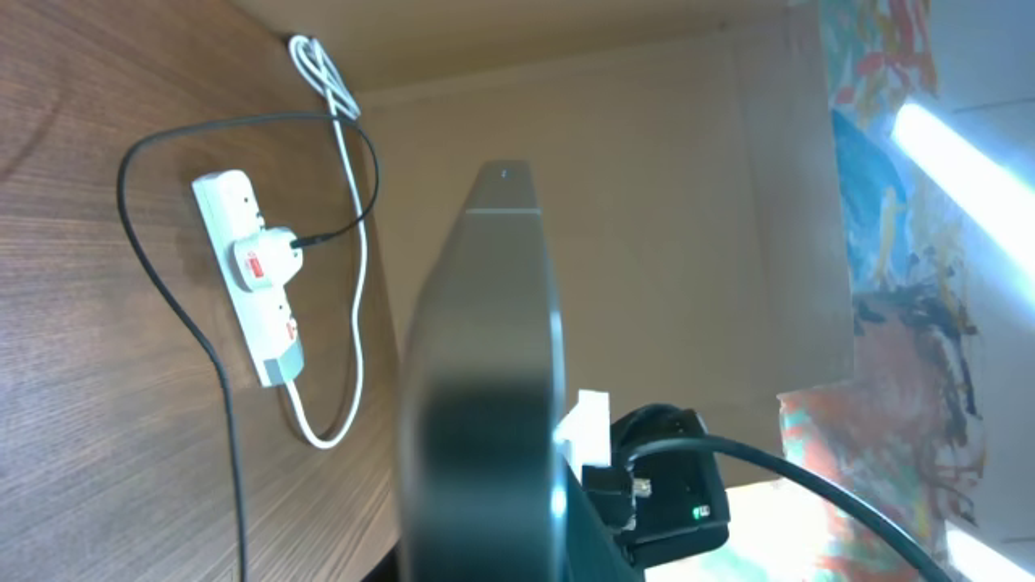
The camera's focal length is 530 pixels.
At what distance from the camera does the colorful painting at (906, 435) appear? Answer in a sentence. The z-distance from the camera to the colorful painting at (906, 435) is 2319 millimeters.
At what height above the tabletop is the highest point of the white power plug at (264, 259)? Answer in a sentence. The top of the white power plug at (264, 259) is 59 millimeters above the tabletop.
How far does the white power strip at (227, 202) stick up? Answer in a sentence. In this pose, the height of the white power strip at (227, 202) is 26 millimeters.
